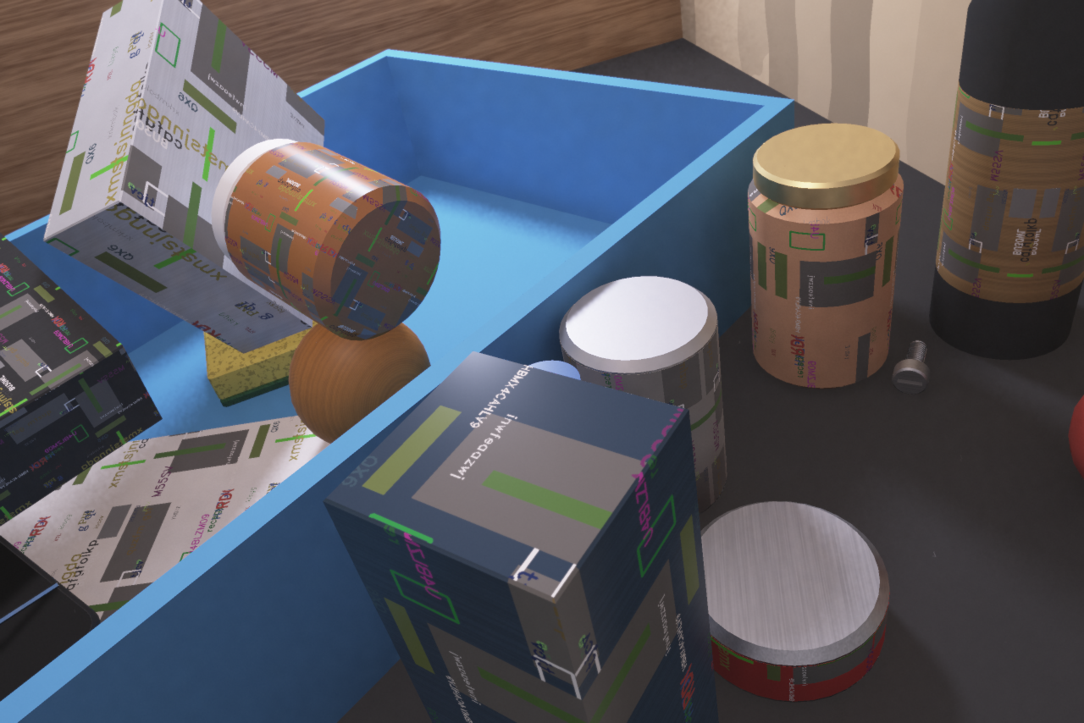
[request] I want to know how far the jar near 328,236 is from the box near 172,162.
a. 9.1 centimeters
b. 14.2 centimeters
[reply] b
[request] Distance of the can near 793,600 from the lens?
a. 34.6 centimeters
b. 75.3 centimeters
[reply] a
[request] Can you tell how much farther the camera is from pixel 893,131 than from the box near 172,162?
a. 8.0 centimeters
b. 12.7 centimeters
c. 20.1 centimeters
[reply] c
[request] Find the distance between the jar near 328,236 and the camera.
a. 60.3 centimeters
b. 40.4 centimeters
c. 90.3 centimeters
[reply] b
